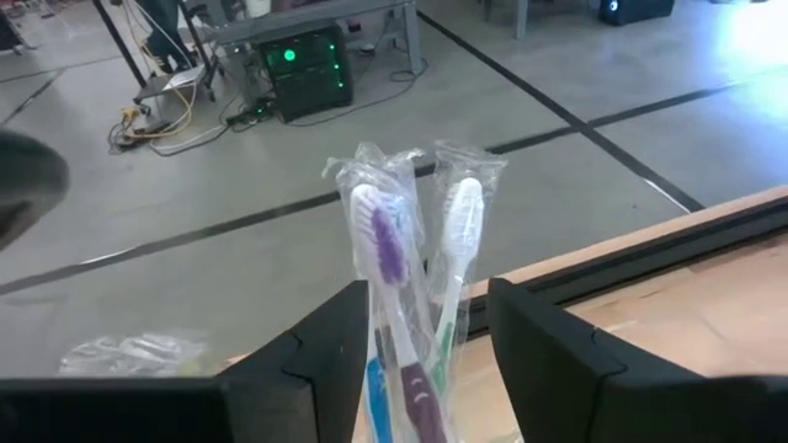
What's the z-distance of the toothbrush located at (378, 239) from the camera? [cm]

12.4 centimetres

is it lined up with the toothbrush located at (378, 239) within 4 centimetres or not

Yep

